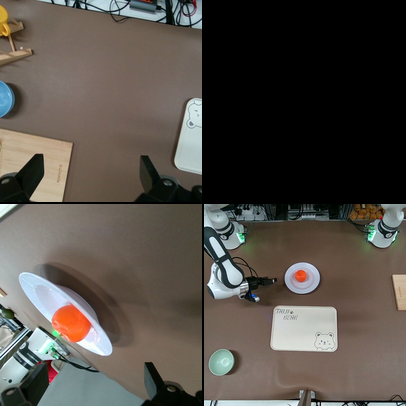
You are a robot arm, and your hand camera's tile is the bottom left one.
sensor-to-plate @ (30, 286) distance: 30.4 centimeters.
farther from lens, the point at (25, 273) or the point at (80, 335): The point at (80, 335).
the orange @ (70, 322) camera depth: 28.1 centimeters.
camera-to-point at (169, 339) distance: 21.2 centimeters.
